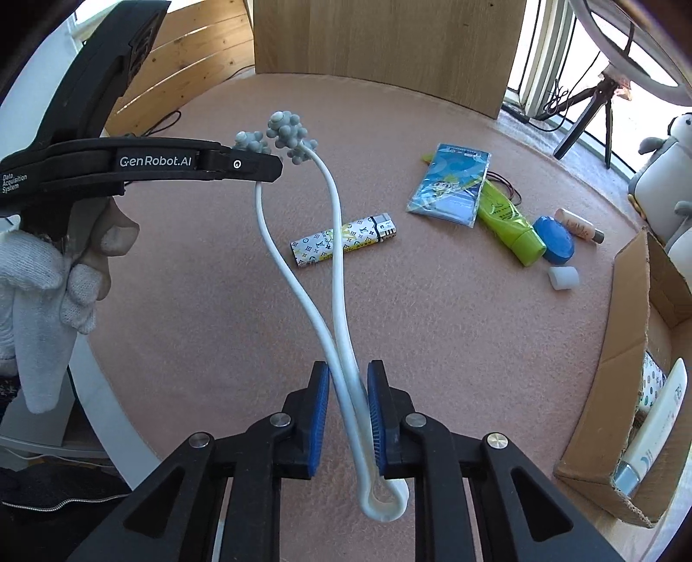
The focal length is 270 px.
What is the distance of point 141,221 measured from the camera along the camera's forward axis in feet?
0.80

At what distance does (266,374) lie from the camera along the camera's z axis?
168 millimetres

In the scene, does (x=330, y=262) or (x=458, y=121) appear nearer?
(x=330, y=262)

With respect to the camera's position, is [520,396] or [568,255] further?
[568,255]

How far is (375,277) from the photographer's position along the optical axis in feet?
0.64

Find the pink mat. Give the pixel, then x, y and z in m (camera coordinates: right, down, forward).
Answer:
(433, 324), at (0.059, 0.017, 0.177)

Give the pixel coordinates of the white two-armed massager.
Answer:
[335, 268]

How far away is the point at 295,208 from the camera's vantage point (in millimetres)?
227

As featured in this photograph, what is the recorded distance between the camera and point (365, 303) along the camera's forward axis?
7.32 inches

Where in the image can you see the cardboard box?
(623, 389)

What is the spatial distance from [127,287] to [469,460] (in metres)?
0.30

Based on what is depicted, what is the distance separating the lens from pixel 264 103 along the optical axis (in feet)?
1.13

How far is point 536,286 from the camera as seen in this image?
184mm

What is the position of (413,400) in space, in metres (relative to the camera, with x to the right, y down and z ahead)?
(0.042, 0.063, 0.157)

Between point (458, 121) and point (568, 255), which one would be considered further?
point (458, 121)

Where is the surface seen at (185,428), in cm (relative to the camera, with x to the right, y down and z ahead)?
(-11.7, 9.3, 15.2)

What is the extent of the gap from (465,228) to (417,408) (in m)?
0.15

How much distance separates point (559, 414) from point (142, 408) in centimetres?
32.7

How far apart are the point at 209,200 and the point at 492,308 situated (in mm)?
286

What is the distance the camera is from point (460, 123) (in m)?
0.29
